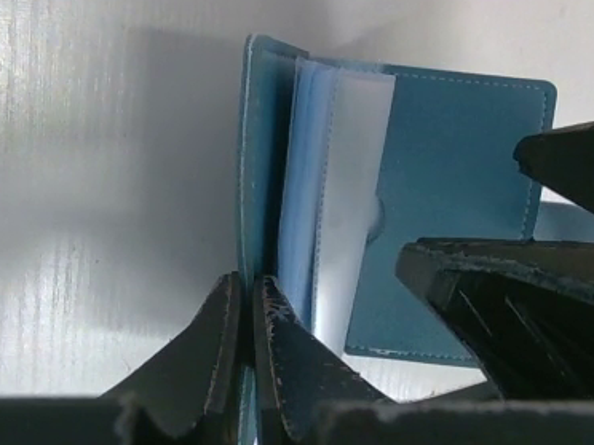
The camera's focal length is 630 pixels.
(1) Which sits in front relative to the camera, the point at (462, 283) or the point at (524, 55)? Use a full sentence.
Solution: In the depth comparison of the point at (462, 283) and the point at (524, 55), the closer one is the point at (462, 283).
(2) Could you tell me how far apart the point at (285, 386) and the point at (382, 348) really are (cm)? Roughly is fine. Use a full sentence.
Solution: Taking depth into account, the point at (285, 386) and the point at (382, 348) are 15 cm apart.
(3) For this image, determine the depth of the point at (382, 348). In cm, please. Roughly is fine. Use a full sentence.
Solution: The point at (382, 348) appears at a camera distance of 23 cm.
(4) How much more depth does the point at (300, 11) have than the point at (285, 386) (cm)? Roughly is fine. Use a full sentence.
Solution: With the point at (285, 386) set to zero depth, the point at (300, 11) sits at 11 cm.
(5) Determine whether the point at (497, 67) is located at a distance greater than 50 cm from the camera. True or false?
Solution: false
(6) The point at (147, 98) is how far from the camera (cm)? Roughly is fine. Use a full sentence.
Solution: The point at (147, 98) has a depth from the camera of 17 cm.
